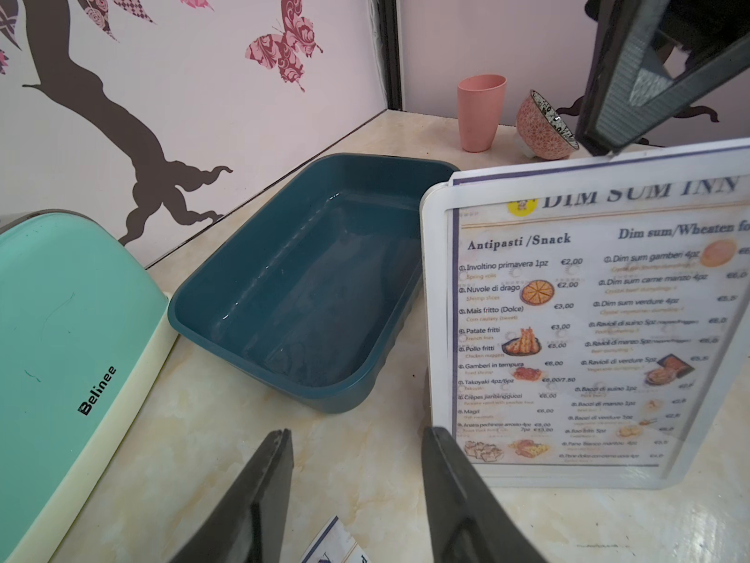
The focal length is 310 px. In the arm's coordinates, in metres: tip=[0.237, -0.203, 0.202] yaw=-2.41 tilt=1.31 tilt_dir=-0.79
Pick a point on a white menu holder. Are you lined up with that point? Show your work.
White menu holder: at (607, 270)
Spot straight below the gripper: (405, 559)
Offset right in the image: about 0.121 m
Offset up in the image: about 0.077 m
Image right, in the arm's axes = (cos(yaw), sin(yaw)) = (cos(-2.41), sin(-2.41)) = (-0.744, -0.668)
Image up, in the arm's axes = (-sin(yaw), cos(yaw)) = (0.668, -0.744)
Move = offset right * image right + offset up * image up = 0.121 * (-0.744, -0.668) + 0.077 * (0.668, -0.744) = (-0.039, -0.138) m
Goal = tip + move = (0.237, -0.203) + (-0.039, -0.138) = (0.198, -0.341) m
Length of the move = sqrt((-0.039)^2 + (-0.138)^2) = 0.143 m
Lined up (within 0.02 m)? 0.143 >= 0.02, so no
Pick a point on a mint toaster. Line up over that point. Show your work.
Mint toaster: at (38, 335)
Spot straight below the gripper: (405, 559)
Offset right in the image: about -0.270 m
Offset up in the image: about 0.120 m
Image right, in the arm's axes = (cos(yaw), sin(yaw)) = (cos(-2.41), sin(-2.41)) = (-0.744, -0.668)
Image up, in the arm's axes = (-sin(yaw), cos(yaw)) = (0.668, -0.744)
Move = offset right * image right + offset up * image up = -0.270 * (-0.744, -0.668) + 0.120 * (0.668, -0.744) = (0.281, 0.091) m
Goal = tip + move = (0.237, -0.203) + (0.281, 0.091) = (0.518, -0.112) m
Length of the move = sqrt(0.281^2 + 0.091^2) = 0.295 m
Lined up already (within 0.02 m)? 0.295 >= 0.02, so no
